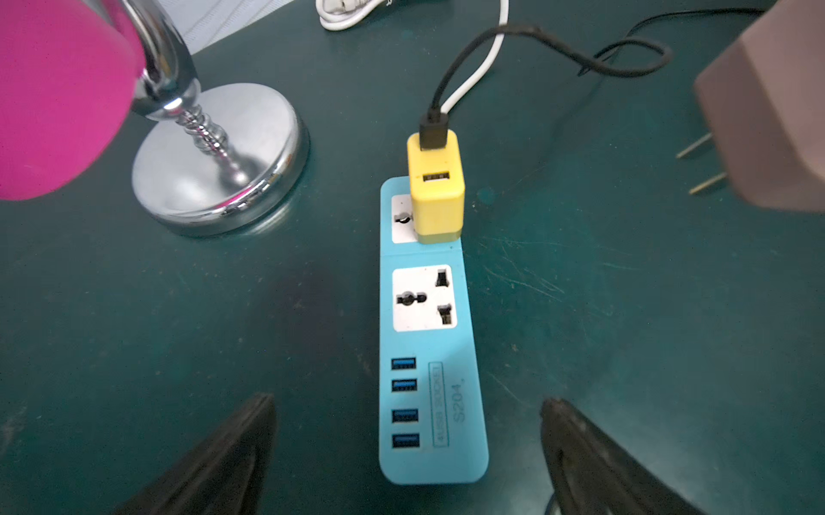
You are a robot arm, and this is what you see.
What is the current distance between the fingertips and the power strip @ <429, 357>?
1.8in
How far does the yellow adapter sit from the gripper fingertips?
3.4in
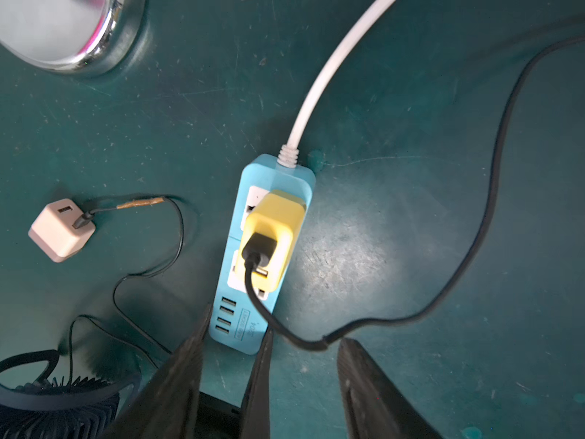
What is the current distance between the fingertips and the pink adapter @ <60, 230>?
9.4in
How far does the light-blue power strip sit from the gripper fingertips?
3.7in
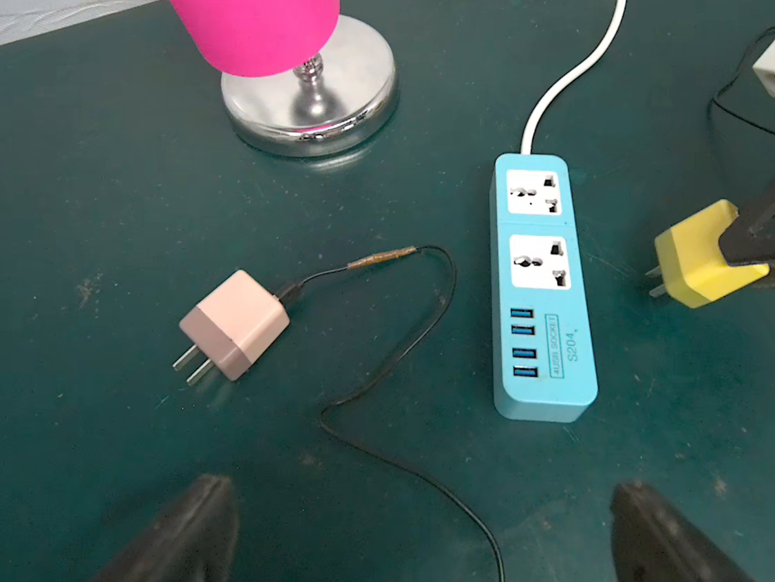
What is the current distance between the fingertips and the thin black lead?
8.0in
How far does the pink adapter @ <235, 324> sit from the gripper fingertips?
7.6in
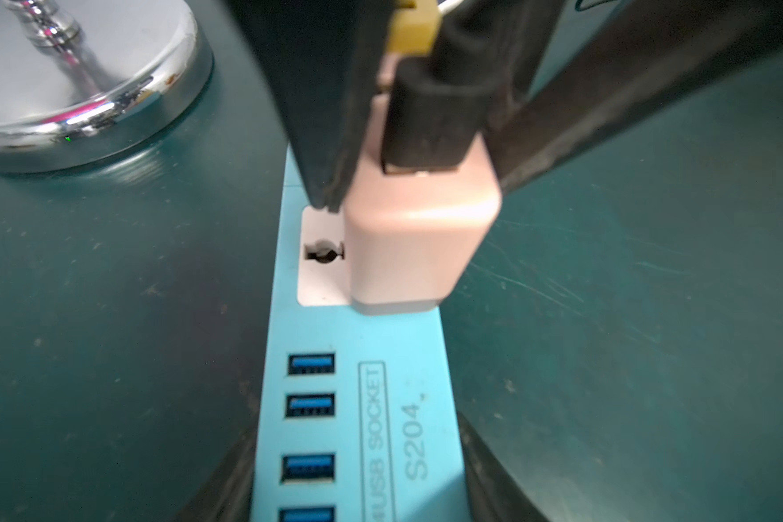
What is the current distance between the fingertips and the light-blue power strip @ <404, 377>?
1.3in
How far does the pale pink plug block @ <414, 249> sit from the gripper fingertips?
2.5in
